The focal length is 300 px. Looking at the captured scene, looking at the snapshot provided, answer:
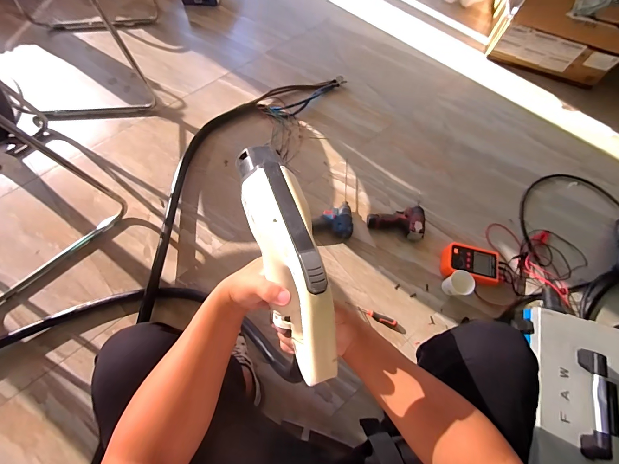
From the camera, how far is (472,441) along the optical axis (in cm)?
34.9

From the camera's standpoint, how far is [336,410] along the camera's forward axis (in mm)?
866

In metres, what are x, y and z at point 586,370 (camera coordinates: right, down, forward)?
(0.698, 0.348, 0.766)

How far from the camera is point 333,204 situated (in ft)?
3.645

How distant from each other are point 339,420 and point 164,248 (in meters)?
0.733

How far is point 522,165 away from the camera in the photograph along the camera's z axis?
1263mm

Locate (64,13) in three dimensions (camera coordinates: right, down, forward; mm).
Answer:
(-1260, -1124, 1564)

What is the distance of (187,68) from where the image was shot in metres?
1.336

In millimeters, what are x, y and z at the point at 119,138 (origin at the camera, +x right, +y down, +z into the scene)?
(-734, -359, 1172)

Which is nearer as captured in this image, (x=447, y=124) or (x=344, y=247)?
(x=344, y=247)

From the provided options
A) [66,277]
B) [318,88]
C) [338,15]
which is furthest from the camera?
[338,15]

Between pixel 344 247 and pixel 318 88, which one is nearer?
pixel 344 247

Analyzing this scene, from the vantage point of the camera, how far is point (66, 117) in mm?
1162

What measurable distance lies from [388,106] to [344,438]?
1.248 metres

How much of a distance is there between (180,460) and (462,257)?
922 mm

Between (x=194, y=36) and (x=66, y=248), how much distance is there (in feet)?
3.880

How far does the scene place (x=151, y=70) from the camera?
4.416 feet

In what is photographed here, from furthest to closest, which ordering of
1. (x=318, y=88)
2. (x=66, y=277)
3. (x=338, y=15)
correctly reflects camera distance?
(x=338, y=15) > (x=318, y=88) > (x=66, y=277)

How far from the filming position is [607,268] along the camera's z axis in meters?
1.012

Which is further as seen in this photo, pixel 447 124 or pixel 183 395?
pixel 447 124

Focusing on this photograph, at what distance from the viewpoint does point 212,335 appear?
38.9 centimetres

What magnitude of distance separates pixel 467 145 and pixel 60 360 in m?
1.621

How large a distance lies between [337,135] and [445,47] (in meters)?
0.799
